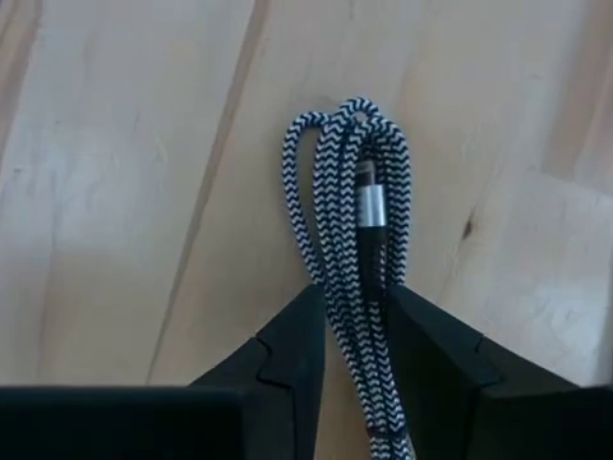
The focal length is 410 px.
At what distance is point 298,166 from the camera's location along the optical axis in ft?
0.351

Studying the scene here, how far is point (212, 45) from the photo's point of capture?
0.333 feet

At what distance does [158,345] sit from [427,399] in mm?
67

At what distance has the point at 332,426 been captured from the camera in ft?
0.384

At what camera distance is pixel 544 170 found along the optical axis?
125 mm

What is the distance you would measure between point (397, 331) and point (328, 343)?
2.8cm

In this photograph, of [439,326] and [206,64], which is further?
[206,64]

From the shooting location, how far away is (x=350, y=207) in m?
0.104

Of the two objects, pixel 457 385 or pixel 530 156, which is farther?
pixel 530 156

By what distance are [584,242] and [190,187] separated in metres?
0.123

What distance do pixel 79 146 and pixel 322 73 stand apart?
0.061 meters

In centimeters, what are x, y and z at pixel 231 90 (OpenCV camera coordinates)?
(-1.8, -3.5, 10.3)

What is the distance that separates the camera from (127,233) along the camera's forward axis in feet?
0.332

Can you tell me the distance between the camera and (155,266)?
10.3 cm

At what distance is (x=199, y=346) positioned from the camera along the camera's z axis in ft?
0.352

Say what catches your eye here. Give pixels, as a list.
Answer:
- striped cable [348, 192]

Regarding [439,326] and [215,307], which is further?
[215,307]

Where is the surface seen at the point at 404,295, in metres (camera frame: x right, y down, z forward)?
(0.023, 0.015, 0.096)
